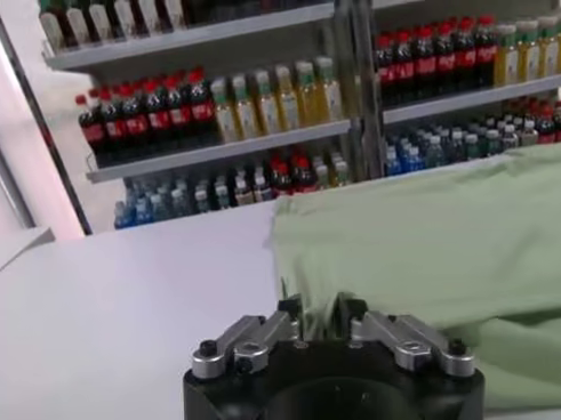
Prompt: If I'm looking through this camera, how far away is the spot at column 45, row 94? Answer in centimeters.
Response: Around 157.9 cm.

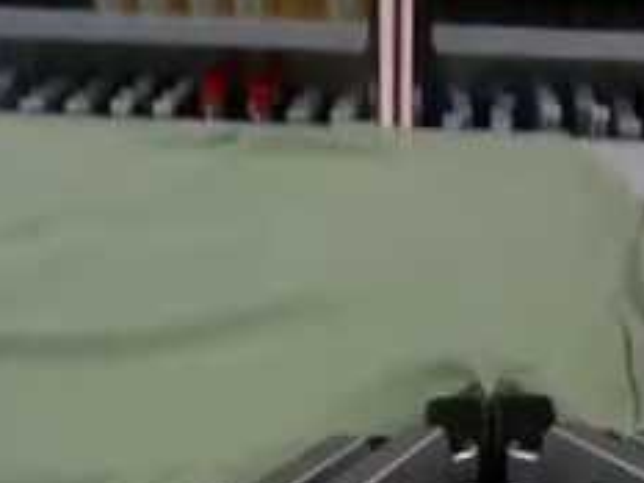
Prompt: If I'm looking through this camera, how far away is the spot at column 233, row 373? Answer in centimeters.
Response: Around 38.0 cm.

